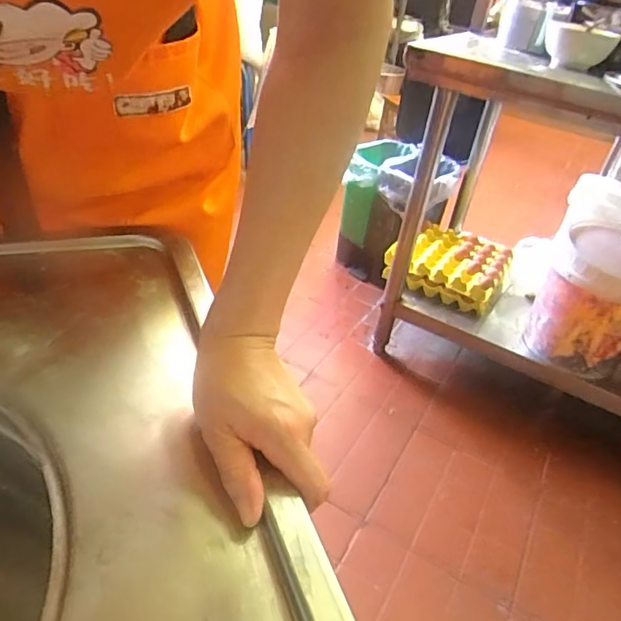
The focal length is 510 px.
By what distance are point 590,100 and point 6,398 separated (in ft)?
3.526

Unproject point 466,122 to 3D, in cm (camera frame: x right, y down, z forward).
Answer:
(46.5, -56.0, 152.4)

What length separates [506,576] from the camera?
0.912 meters

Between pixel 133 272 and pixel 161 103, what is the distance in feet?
0.494

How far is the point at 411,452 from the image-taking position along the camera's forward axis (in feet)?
3.824

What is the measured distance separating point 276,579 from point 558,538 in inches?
39.55

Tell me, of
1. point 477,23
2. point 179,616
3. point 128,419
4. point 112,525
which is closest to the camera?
point 179,616

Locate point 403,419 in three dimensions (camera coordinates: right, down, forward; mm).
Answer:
(226, 266, 1238)

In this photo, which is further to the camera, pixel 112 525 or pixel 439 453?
pixel 439 453

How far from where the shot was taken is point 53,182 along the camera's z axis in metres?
0.447

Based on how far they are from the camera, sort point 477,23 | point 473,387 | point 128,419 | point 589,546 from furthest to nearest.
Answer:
1. point 473,387
2. point 477,23
3. point 589,546
4. point 128,419

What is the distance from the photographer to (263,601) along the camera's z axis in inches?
10.22

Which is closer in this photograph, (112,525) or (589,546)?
(112,525)

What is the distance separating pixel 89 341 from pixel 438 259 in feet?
3.533

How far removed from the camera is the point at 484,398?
1321 millimetres

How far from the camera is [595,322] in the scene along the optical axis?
1049mm

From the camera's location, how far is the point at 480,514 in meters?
1.016

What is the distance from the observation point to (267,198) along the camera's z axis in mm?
331

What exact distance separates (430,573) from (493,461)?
0.289 m

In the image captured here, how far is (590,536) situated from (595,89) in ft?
2.907

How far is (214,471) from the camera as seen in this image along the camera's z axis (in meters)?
0.312

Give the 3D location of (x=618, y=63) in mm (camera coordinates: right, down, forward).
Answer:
(649, -520, 1078)
